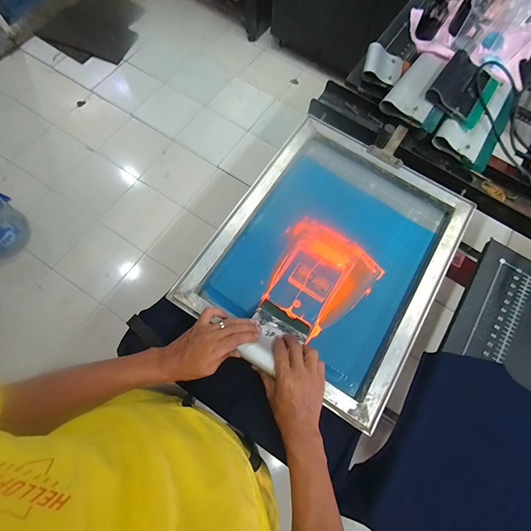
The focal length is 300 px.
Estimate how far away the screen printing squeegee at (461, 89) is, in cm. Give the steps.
Opposite edges: (466, 53), (430, 102)
Actual size: about 14.3 cm
Size in the image = sqrt((466 - 430)^2 + (102 - 53)^2) = 61 px
Distance = focal length * actual size / size in the image = 300 * 14.3 / 61 = 70.3 cm
